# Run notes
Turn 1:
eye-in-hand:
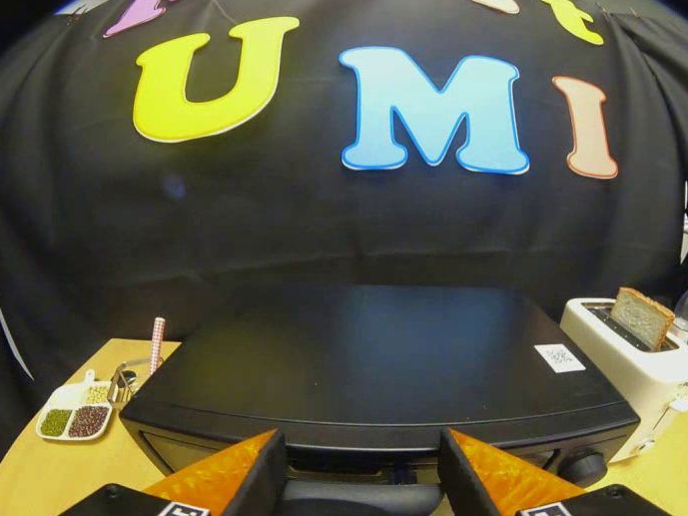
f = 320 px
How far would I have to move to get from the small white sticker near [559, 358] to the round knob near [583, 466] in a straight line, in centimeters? approximately 9.4 centimeters
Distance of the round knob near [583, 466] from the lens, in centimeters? approximately 10.8 centimeters
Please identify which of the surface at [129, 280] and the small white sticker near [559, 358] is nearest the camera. the small white sticker near [559, 358]
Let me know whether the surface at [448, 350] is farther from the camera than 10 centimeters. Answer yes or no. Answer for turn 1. yes
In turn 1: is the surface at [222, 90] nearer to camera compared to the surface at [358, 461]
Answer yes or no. no
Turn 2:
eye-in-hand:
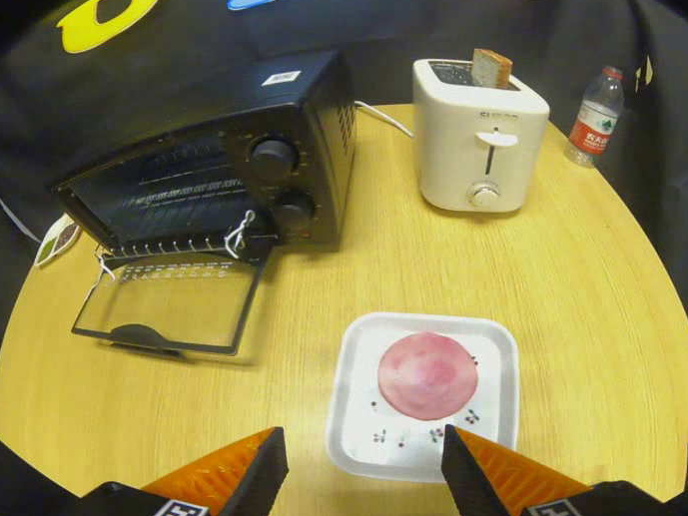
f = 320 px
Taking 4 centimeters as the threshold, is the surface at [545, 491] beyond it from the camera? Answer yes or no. yes
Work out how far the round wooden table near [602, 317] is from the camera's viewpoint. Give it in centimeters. approximately 23.2 centimeters
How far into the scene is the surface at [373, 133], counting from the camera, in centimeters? approximately 51.9 centimeters
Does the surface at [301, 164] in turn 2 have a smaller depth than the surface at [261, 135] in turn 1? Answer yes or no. yes
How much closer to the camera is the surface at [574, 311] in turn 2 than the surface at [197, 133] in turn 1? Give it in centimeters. 21.1 centimeters
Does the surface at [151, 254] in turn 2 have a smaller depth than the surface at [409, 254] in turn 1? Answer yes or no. yes
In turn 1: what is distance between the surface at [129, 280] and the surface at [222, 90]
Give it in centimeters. approximately 41.5 centimeters
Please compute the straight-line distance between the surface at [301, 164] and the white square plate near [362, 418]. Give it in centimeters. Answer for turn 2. approximately 23.3 centimeters
